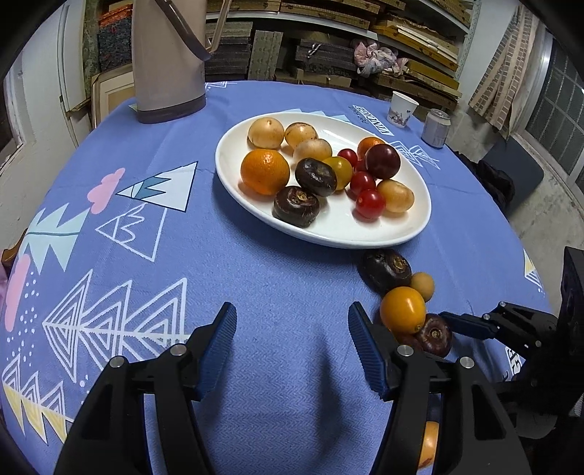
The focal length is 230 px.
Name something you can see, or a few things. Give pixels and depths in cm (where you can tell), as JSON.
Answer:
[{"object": "blue cloth", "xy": [256, 274], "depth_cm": 18.0}, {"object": "jug", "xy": [168, 55]}]

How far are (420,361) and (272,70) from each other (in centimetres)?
150.4

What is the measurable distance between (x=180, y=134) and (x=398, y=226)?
0.349 metres

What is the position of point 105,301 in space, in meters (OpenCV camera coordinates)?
(-0.161, 0.045, 0.138)

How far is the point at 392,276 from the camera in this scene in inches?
6.75

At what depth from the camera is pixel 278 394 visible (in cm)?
12.8

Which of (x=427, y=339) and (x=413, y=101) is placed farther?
(x=413, y=101)

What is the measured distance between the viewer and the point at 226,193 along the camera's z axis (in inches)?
9.05

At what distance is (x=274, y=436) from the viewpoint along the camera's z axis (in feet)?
0.358

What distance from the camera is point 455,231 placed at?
0.851ft

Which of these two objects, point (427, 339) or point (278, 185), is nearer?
point (427, 339)

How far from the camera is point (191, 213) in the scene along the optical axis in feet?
0.682

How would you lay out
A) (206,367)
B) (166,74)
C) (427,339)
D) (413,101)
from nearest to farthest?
(206,367), (427,339), (166,74), (413,101)

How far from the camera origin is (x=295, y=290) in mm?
177

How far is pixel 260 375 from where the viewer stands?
0.441ft

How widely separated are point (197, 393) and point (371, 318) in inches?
5.80

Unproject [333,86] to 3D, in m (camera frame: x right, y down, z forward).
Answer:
(0.252, -1.023, 1.132)

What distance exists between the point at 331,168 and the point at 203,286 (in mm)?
160
